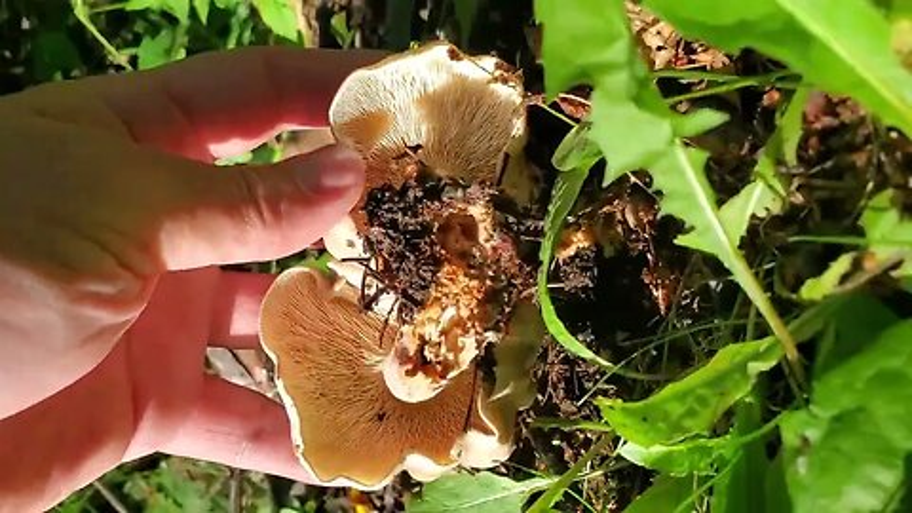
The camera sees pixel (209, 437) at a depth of 22.6 inches.
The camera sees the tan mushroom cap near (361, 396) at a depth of 20.2 inches.
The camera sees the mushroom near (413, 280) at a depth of 18.7 inches.
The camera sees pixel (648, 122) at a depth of 14.0 inches.
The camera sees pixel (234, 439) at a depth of 22.6 inches.
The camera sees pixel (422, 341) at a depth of 18.9 inches.
